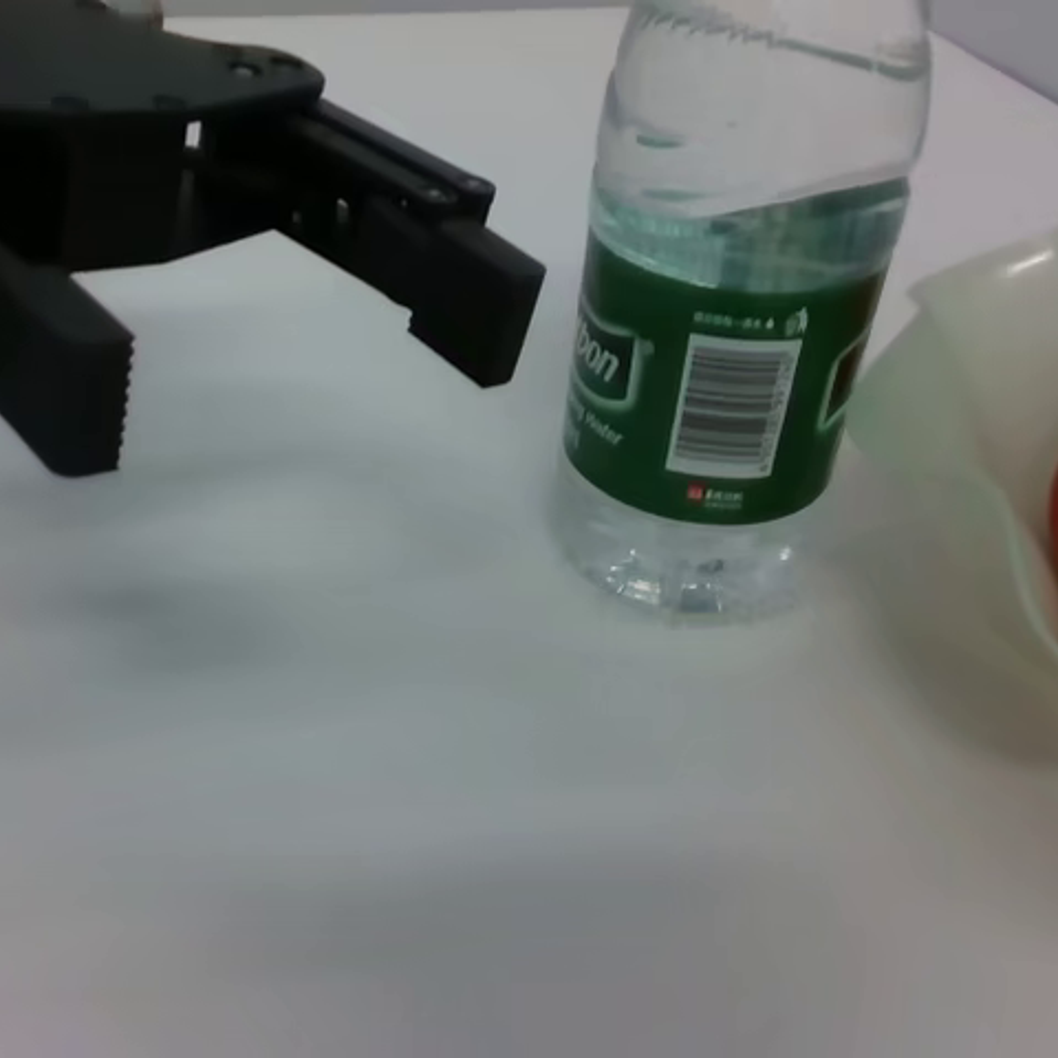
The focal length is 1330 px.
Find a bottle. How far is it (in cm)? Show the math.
Location: (730, 375)
Edge pixels: (584, 282), (868, 319)
Span in pixels = sqrt((868 - 584)^2 + (319 - 282)^2) = 286 px
Actual span ≈ 5.5 cm
Depth = focal length * actual span / span in pixels = 1330 * 5.5 / 286 = 25.6 cm
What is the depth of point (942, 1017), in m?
0.220
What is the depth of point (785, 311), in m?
0.250
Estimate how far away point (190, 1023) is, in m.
0.215
